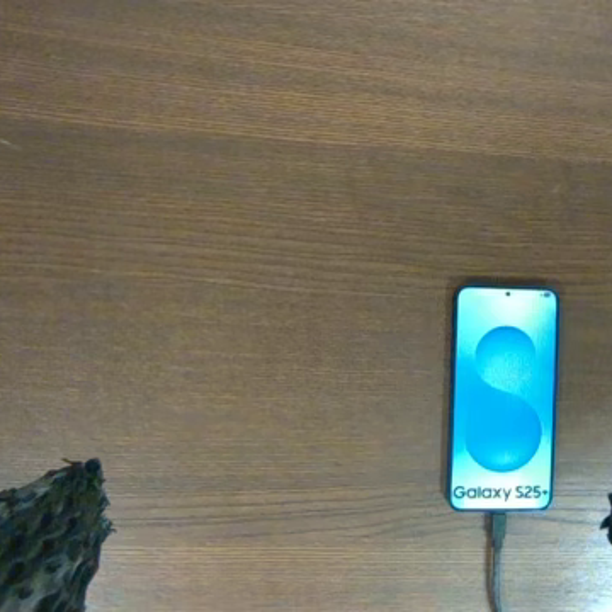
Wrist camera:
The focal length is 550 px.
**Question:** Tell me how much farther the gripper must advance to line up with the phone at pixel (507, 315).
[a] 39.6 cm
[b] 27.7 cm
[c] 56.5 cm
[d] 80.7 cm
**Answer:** b

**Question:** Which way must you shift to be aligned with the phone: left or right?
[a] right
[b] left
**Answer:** a

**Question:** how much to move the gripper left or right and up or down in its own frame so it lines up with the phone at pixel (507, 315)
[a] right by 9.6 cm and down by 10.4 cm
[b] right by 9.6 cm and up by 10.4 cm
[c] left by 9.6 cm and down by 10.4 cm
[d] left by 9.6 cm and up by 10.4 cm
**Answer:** a

